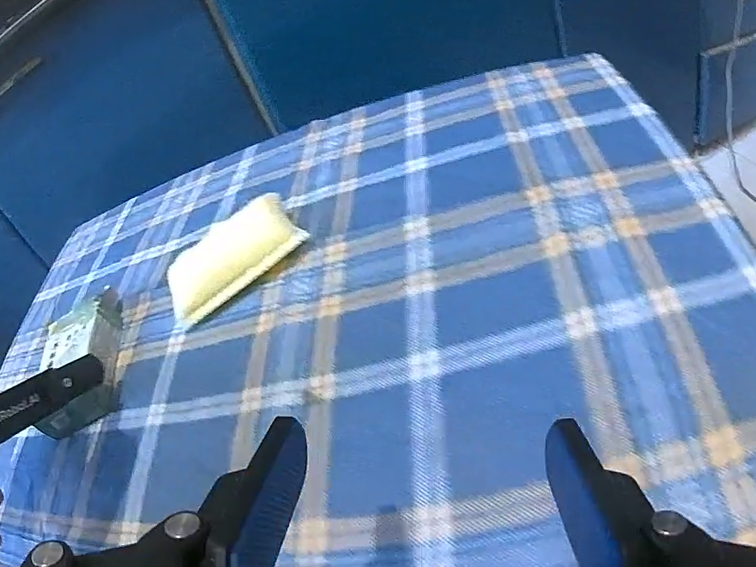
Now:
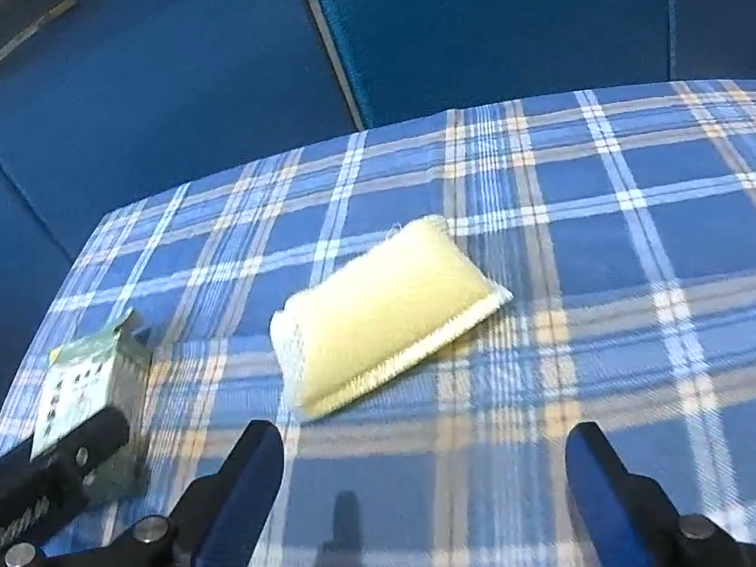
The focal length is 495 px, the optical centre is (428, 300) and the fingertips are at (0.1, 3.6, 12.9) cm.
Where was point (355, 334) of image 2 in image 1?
[212, 270]
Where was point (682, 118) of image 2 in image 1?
[483, 99]
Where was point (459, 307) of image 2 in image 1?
[272, 248]
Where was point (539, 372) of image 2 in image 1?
[321, 281]
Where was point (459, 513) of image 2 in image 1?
[260, 367]
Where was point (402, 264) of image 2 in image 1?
[243, 225]
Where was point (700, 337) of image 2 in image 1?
[433, 246]
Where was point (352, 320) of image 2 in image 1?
[211, 262]
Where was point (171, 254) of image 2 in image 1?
[121, 247]
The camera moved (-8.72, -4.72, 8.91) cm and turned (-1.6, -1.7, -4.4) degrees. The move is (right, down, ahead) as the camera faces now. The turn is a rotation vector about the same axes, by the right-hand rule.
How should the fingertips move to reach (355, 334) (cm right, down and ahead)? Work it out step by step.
Same point in image 1: (212, 270)
Lens distortion: too large to triangulate
Estimated depth ≈ 18.1 cm
Right of the camera = (x − centre x) × depth / focal length = (355 − 428) × 18.1 / 495 = -2.7 cm
Down from the camera = (y − centre y) × depth / focal length = (334 − 300) × 18.1 / 495 = 1.2 cm
From the fingertips = (right, down, depth) − fingertips = (-2.7, 1.2, 18.1) − (0.1, 3.6, 12.9) = (-2.8, -2.4, 5.2) cm
Between the fingers? no
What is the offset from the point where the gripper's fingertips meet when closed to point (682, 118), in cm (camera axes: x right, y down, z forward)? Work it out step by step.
Same point in image 1: (483, 99)
Lens distortion: too large to triangulate
Estimated depth ≈ 24.9 cm
Right of the camera ≈ 14.9 cm
Down from the camera ≈ -10.7 cm
From the fingertips = (right, down, depth) − fingertips = (14.9, -10.7, 24.9) − (0.1, 3.6, 12.9) = (14.8, -14.3, 12.0) cm
Between the fingers? no
